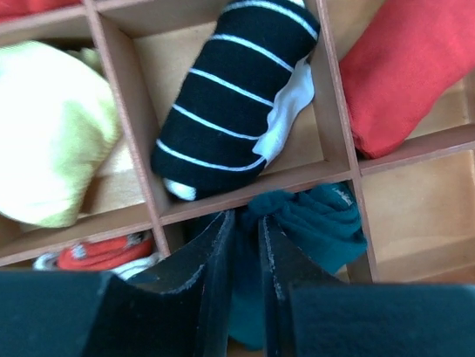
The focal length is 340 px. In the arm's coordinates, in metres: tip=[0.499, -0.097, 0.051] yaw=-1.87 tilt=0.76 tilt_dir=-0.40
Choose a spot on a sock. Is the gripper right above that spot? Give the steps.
Sock: at (449, 15)
Where the gripper would land: (247, 215)
Error right in the image ≈ 0.079 m
Error up in the image ≈ 0.083 m
Image right, in the arm's axes = (cos(yaw), sin(yaw)) = (cos(-1.87), sin(-1.87)) = (-0.295, -0.956)
Image up, in the arm's axes = (-sin(yaw), cos(yaw)) = (0.956, -0.295)
Move = error right × image right + error up × image up = 0.079 × (-0.295, -0.956) + 0.083 × (0.956, -0.295) = (0.056, -0.100) m
New position = tip + move = (0.499, -0.097) + (0.056, -0.100) = (0.555, -0.197) m
Distance to move = √(0.056² + (-0.100)²) = 0.115 m
Lined up (within 0.02 m)? 0.115 ≥ 0.02, so no
